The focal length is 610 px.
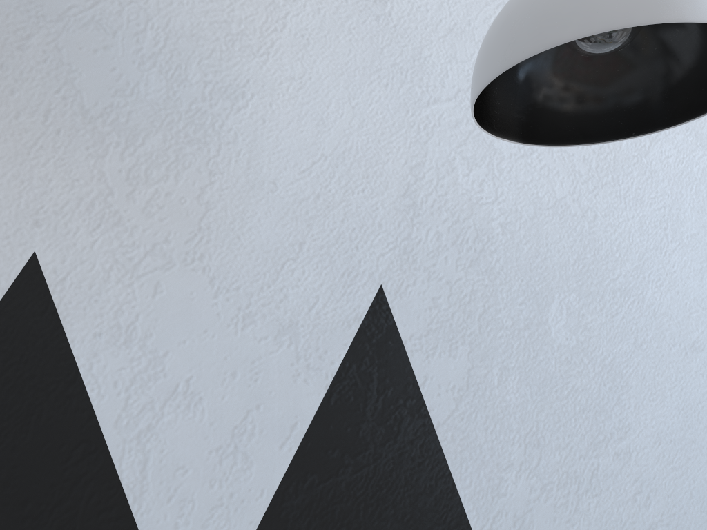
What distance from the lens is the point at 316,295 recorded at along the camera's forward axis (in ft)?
1.98

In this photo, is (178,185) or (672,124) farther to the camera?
(178,185)

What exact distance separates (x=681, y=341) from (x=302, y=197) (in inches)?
19.6

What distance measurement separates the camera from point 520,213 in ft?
2.28

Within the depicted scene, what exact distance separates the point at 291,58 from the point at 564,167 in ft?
1.12

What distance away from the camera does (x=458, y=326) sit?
649 millimetres

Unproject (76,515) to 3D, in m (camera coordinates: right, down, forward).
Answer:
(-0.23, 0.20, 0.51)

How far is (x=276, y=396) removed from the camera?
1.88 feet

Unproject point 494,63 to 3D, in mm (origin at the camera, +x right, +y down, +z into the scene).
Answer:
(95, -141, 416)

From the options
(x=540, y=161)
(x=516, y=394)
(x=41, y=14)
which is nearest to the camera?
(x=41, y=14)

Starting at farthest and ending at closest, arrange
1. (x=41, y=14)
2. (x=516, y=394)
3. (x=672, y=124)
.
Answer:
1. (x=516, y=394)
2. (x=41, y=14)
3. (x=672, y=124)

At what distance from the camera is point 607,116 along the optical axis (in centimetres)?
54

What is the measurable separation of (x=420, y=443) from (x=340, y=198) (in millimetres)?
260

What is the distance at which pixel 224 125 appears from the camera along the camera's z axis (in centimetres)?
60

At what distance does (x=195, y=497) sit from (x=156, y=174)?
0.29 metres

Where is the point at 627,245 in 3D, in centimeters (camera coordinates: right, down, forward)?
(33, -3, 74)

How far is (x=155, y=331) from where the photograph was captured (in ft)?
1.80

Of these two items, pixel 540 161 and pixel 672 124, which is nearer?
pixel 672 124

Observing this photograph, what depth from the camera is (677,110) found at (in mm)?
507

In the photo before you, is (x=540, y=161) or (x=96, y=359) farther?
(x=540, y=161)

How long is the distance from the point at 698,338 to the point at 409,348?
1.28ft

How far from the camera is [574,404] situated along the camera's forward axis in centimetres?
68

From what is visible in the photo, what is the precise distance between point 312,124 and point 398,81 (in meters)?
0.12
